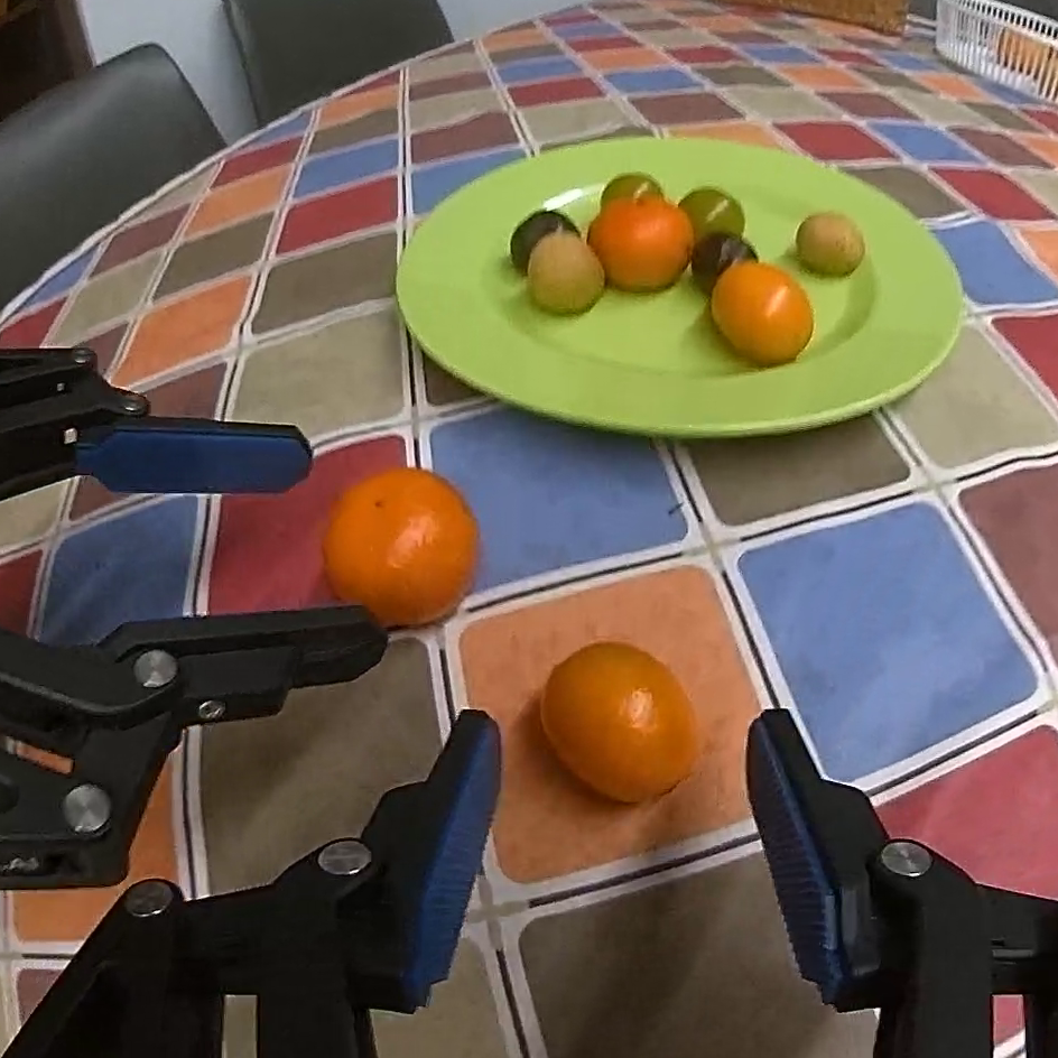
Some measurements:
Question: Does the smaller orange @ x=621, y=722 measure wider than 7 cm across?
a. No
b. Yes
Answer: a

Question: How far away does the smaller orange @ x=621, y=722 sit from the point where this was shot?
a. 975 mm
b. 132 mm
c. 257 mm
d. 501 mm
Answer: b

